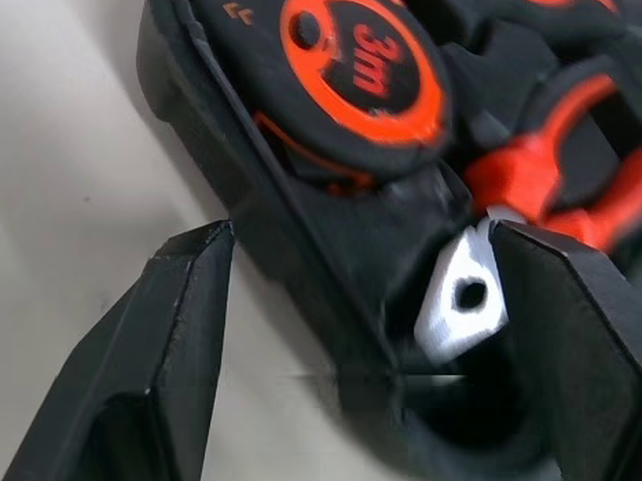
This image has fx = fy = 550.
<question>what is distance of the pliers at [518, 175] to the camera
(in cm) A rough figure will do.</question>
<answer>The camera is 14 cm from the pliers at [518, 175].</answer>
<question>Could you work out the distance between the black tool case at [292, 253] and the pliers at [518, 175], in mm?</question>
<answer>65 mm</answer>
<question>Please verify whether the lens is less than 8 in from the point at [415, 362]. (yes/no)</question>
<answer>yes</answer>
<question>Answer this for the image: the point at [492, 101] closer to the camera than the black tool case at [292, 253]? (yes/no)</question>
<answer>no</answer>
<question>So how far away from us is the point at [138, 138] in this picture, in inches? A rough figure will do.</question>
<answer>Depth: 5 in.</answer>
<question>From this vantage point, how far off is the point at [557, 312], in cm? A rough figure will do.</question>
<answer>Roughly 8 cm from the viewpoint.</answer>
